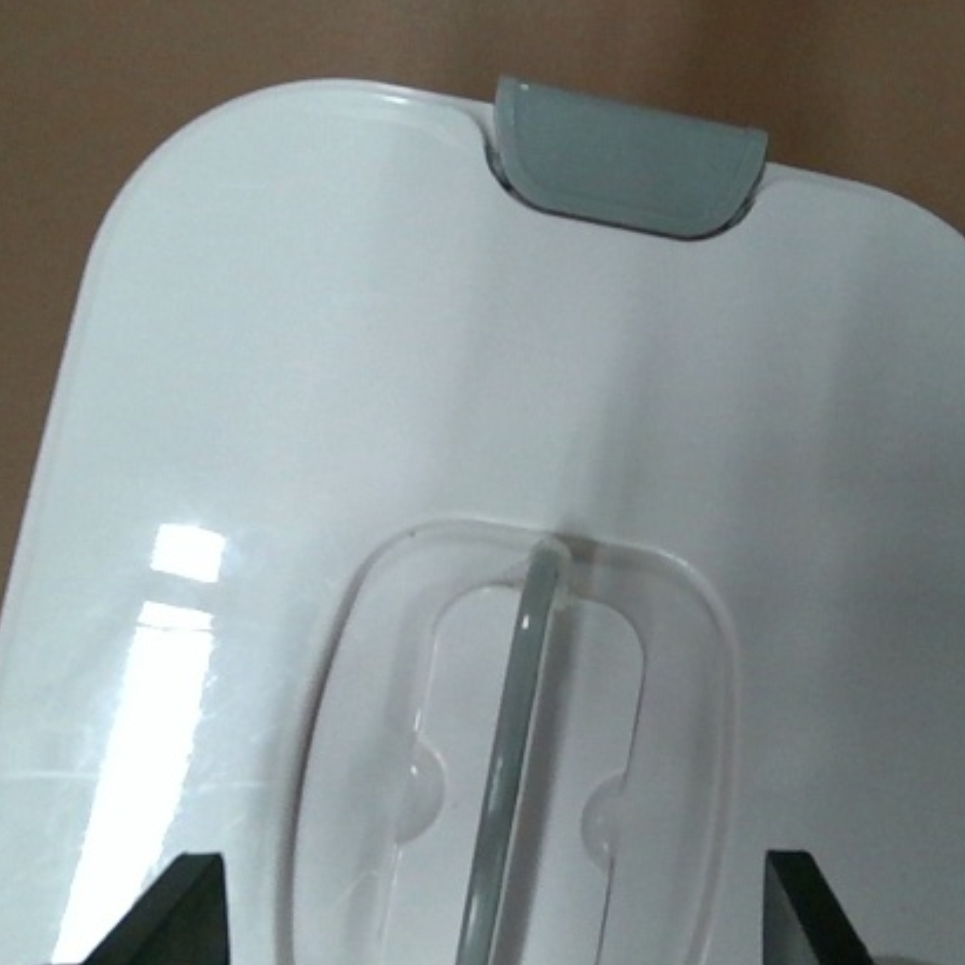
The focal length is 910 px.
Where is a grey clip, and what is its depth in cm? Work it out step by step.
Pixel: (581, 156)
Edges: (496, 138), (751, 191)
Span in the image = sqrt((751 - 496)^2 + (191 - 138)^2) = 260 px
Physical span ≈ 7.4 cm
Distance from the camera = focal length * physical span / span in the image = 910 * 7.4 / 260 = 25.9 cm
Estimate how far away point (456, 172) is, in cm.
25.8
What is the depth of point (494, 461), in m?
0.251
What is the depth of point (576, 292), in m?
0.256
